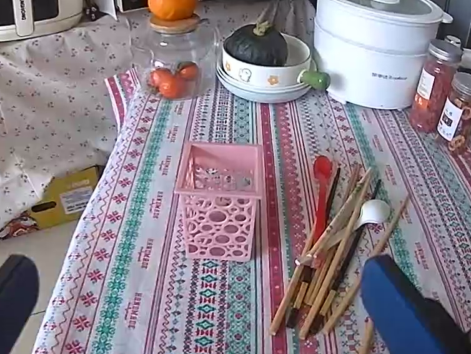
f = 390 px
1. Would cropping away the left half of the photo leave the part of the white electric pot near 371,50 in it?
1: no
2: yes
2
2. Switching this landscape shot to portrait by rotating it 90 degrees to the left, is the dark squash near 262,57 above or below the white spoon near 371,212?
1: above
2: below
2
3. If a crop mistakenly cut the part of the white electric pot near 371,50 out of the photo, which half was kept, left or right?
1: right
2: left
2
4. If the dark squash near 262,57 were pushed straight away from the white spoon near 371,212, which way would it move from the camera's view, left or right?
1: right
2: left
2
